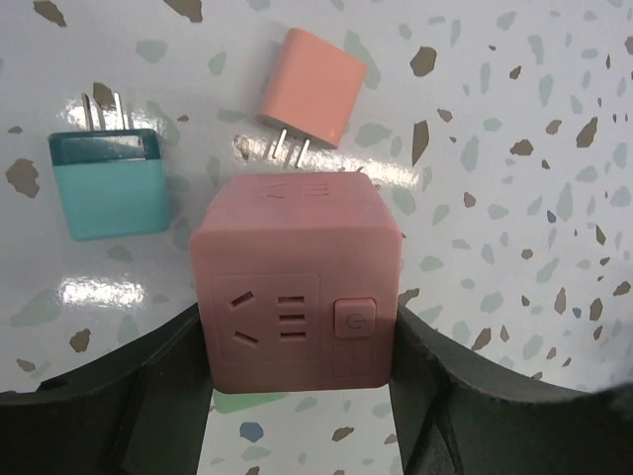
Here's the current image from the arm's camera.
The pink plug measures 2.2 inches across.
